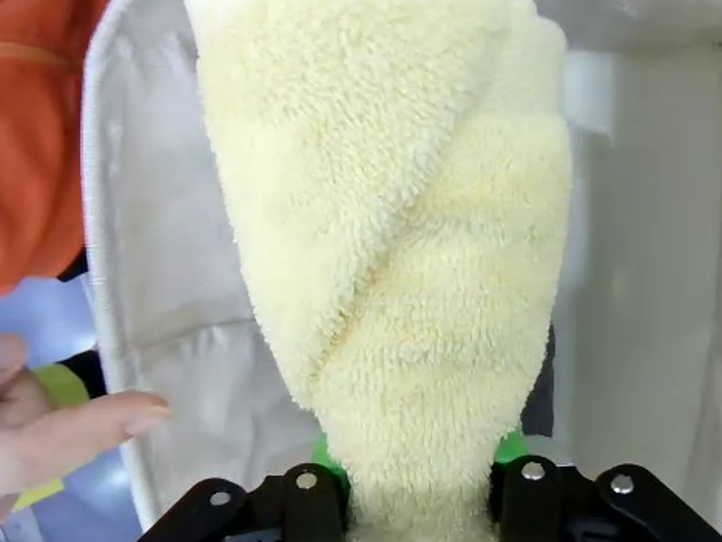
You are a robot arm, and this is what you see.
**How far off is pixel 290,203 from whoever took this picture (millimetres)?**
It's roughly 98 mm from the lens.

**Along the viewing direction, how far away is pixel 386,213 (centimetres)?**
About 9.5 cm.

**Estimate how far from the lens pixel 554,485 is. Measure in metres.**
Roughly 0.096 m.

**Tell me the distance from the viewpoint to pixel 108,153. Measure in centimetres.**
18.4 cm or so.

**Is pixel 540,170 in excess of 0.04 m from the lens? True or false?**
true

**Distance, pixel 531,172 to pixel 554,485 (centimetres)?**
Around 6.0 cm.

